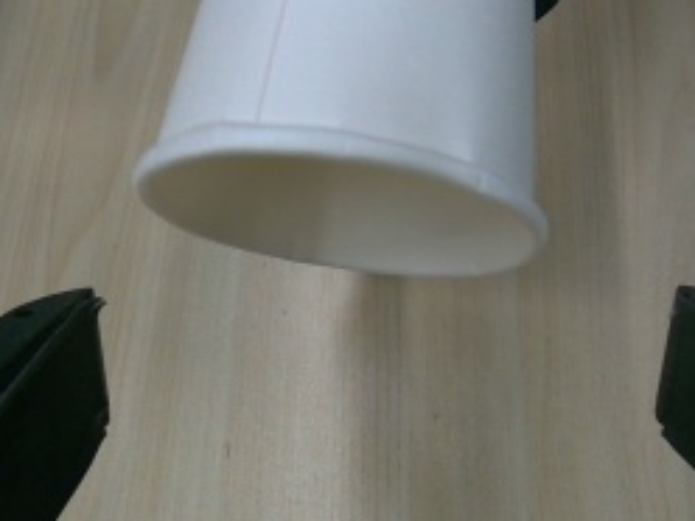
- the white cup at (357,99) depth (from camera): 80 mm
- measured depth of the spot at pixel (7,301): 203 mm
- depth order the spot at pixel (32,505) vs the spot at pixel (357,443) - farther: the spot at pixel (357,443)
